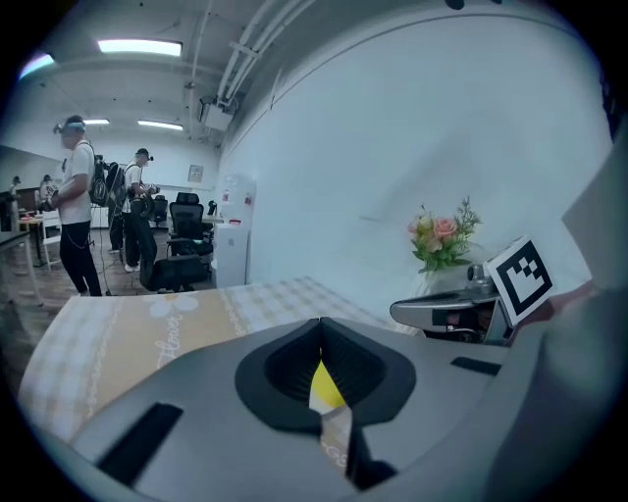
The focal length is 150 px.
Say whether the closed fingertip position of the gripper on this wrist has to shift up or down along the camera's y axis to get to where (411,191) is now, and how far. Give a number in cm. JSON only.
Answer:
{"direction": "up", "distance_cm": 21.1}

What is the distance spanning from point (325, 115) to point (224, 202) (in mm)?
1111

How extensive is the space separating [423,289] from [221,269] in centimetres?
150.4

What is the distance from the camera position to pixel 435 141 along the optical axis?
306mm

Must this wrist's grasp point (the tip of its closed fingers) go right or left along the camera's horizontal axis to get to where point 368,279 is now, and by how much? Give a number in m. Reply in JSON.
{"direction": "right", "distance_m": 0.176}

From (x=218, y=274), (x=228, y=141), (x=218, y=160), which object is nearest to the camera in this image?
(x=218, y=274)

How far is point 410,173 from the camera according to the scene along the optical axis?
375mm

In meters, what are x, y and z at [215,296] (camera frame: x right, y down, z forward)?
(-0.303, 0.158, 0.389)

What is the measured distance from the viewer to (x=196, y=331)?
0.810 ft

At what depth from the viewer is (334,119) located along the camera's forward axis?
599mm

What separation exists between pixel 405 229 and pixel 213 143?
531.7 cm

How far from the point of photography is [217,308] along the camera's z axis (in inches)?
13.54

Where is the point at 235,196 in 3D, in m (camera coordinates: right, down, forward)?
(-0.730, -0.450, 1.247)

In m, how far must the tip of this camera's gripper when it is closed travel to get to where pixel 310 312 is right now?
0.343

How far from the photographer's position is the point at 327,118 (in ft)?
2.076

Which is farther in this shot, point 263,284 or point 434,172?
point 263,284

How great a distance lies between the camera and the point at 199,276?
41.26 inches

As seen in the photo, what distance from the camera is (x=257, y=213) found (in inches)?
48.18

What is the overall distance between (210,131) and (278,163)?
4.026 meters

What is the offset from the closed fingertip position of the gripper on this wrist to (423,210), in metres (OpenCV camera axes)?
(0.298, -0.151, 0.246)

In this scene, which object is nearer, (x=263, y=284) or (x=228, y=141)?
(x=263, y=284)

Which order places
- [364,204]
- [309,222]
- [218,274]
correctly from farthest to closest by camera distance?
1. [218,274]
2. [309,222]
3. [364,204]

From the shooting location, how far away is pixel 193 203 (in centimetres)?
181.9

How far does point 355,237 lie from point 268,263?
2.376 feet

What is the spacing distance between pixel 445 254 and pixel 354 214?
33.5 cm

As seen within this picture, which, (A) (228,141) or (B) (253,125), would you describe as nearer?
(B) (253,125)

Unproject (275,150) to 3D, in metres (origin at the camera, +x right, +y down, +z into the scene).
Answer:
(-0.312, -0.751, 1.039)
